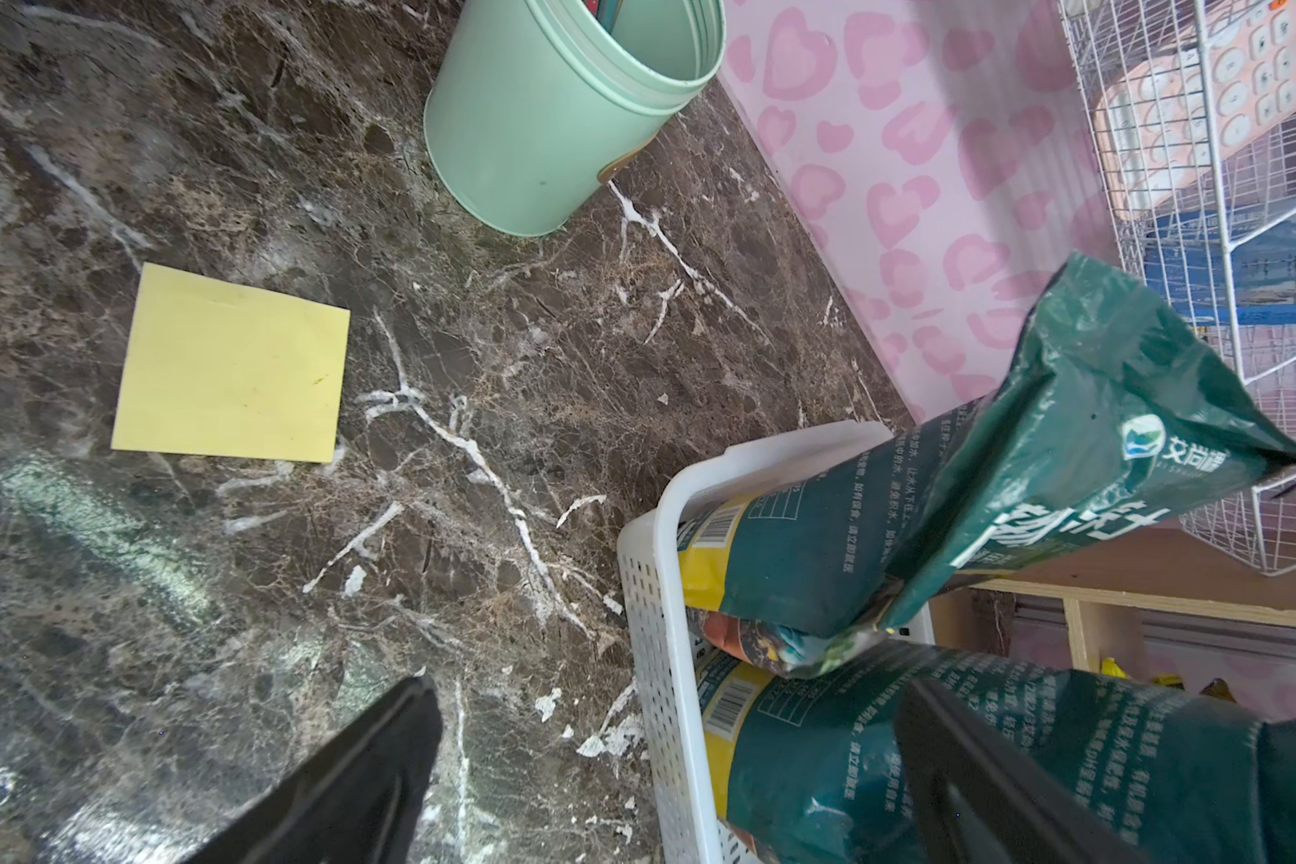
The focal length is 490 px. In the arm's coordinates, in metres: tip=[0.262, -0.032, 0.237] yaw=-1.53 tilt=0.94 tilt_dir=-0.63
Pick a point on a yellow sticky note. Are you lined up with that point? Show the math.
Yellow sticky note: pixel (235, 353)
Going straight down, the gripper lands at: (397, 600)
Error right in the picture ≈ -0.083 m
Error up in the picture ≈ 0.111 m
Picture right, in the arm's axes = (cos(yaw), sin(yaw)) = (cos(-1.53), sin(-1.53)) = (0.041, -0.999)
Picture up, in the arm's axes = (-sin(yaw), cos(yaw)) = (0.999, 0.041)
Move = error right × picture right + error up × picture up = -0.083 × (0.041, -0.999) + 0.111 × (0.999, 0.041) = (0.107, 0.087) m
Target = tip + move = (0.262, -0.032) + (0.107, 0.087) = (0.369, 0.055) m
Distance to move = √(0.107² + 0.087²) = 0.138 m
Lined up (within 0.02 m)? 0.138 ≥ 0.02, so no
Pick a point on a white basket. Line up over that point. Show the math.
White basket: pixel (758, 465)
Going straight down, the gripper lands at: (397, 600)
Error right in the picture ≈ 0.163 m
Error up in the picture ≈ 0.070 m
Picture right, in the arm's axes = (cos(yaw), sin(yaw)) = (cos(-1.53), sin(-1.53)) = (0.041, -0.999)
Picture up, in the arm's axes = (-sin(yaw), cos(yaw)) = (0.999, 0.041)
Move = error right × picture right + error up × picture up = 0.163 × (0.041, -0.999) + 0.070 × (0.999, 0.041) = (0.077, -0.160) m
Target = tip + move = (0.262, -0.032) + (0.077, -0.160) = (0.339, -0.192) m
Distance to move = √(0.077² + (-0.160)²) = 0.178 m
Lined up before the move (within 0.02 m)? 0.178 ≥ 0.02, so no
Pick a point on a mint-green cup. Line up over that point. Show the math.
Mint-green cup: pixel (550, 98)
Going straight down, the gripper lands at: (397, 600)
Error right in the picture ≈ 0.015 m
Error up in the picture ≈ 0.218 m
Picture right, in the arm's axes = (cos(yaw), sin(yaw)) = (cos(-1.53), sin(-1.53)) = (0.041, -0.999)
Picture up, in the arm's axes = (-sin(yaw), cos(yaw)) = (0.999, 0.041)
Move = error right × picture right + error up × picture up = 0.015 × (0.041, -0.999) + 0.218 × (0.999, 0.041) = (0.218, -0.006) m
Target = tip + move = (0.262, -0.032) + (0.218, -0.006) = (0.480, -0.038) m
Distance to move = √(0.218² + (-0.006)²) = 0.218 m
Lined up before the move (within 0.02 m)? 0.218 ≥ 0.02, so no
